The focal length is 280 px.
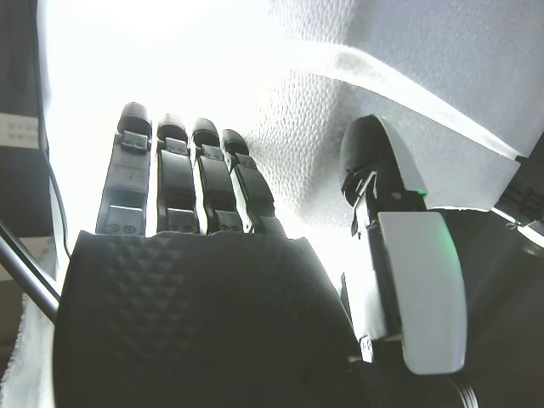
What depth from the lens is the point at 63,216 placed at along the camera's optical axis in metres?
0.370

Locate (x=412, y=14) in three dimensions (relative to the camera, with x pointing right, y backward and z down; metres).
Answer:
(0.069, -0.145, -0.111)

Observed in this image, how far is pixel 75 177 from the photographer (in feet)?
1.142

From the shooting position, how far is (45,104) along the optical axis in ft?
1.049

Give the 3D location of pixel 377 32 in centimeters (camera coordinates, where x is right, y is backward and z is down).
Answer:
(4.8, -13.8, -9.5)

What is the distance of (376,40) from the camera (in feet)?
0.454

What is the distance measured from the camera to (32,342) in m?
0.515

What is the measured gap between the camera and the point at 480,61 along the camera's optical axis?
200mm

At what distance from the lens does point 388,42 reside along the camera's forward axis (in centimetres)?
14.2

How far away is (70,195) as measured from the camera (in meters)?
0.360

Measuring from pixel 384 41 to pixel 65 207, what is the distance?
0.412 m

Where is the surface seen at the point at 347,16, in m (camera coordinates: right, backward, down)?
(0.032, -0.134, -0.100)

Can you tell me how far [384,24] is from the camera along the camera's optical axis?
0.138 meters
